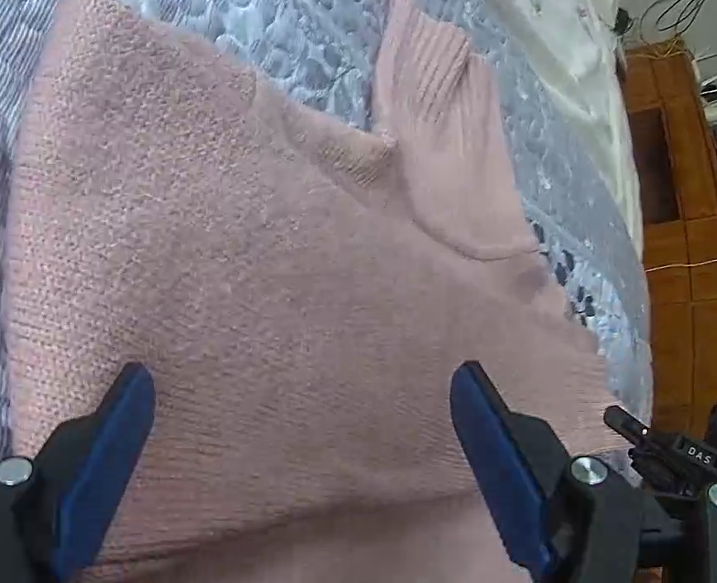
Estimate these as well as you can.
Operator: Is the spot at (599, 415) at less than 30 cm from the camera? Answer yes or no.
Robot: no
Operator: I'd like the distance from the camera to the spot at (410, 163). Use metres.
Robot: 0.288 m
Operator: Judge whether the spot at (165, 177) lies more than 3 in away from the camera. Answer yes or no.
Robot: yes
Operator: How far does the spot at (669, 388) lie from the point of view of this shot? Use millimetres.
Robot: 1531 mm
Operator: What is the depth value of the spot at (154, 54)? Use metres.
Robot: 0.135 m
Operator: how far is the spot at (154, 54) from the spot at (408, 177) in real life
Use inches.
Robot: 6.7 in
